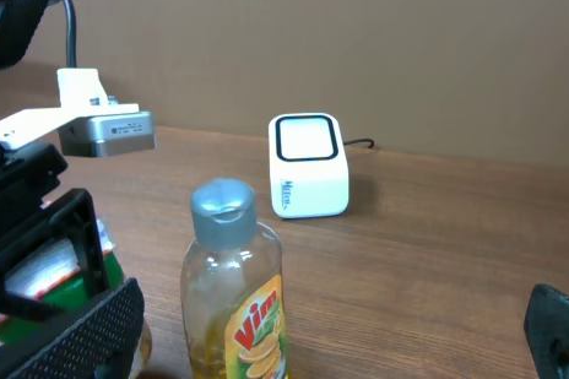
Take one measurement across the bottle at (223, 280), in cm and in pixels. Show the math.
True size ≈ 5.2 cm
Edges: (181, 283), (280, 277)
Size in the image = √((280 − 181)² + (283 − 277)²) = 99 px
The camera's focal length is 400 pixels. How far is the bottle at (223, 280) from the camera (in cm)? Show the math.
Distance from the camera = focal length × true size / size in the image = 400 × 5.2 / 99 = 21.0 cm
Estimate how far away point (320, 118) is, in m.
0.518
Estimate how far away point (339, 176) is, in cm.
45.4
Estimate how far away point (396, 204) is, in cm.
49.6
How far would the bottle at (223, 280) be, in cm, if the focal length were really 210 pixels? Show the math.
Distance from the camera = focal length × true size / size in the image = 210 × 5.2 / 99 = 11.0 cm
